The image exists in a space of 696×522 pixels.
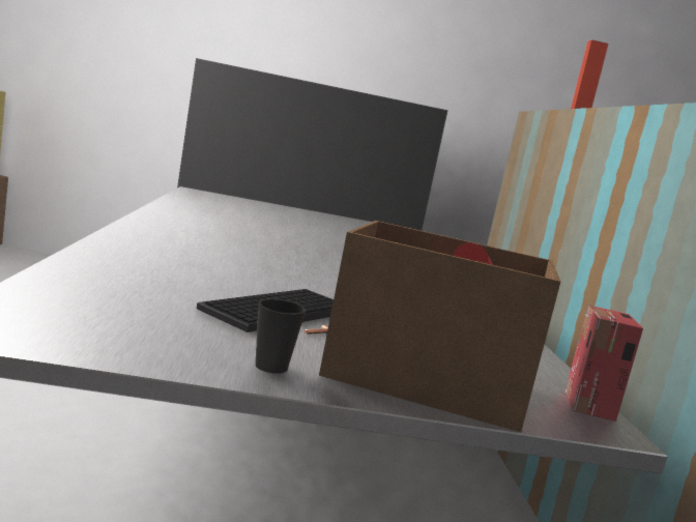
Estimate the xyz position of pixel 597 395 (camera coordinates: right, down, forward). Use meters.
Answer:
(0.391, 0.210, 1.018)

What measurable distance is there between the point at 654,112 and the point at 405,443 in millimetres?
1341

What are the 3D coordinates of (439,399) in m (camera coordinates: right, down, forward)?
(0.131, 0.197, 0.929)

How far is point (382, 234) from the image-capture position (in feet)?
3.654

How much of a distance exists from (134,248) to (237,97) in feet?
4.370

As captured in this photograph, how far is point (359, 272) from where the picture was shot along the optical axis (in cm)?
93.1

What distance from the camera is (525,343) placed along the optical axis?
0.888 m

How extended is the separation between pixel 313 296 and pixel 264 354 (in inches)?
16.19

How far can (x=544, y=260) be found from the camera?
1054mm

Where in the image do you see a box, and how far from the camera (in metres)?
[603, 363], 1.009 metres

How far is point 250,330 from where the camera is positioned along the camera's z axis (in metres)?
1.099

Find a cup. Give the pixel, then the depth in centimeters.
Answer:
(277, 334), 92.5 centimeters

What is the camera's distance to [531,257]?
1058 millimetres

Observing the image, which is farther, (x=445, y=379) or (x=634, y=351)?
(x=634, y=351)

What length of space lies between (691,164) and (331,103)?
5.077 feet

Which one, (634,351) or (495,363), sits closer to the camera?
(495,363)

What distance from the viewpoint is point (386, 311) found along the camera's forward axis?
3.050ft

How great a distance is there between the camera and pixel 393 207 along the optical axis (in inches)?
111.61

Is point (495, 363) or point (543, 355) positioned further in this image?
point (543, 355)
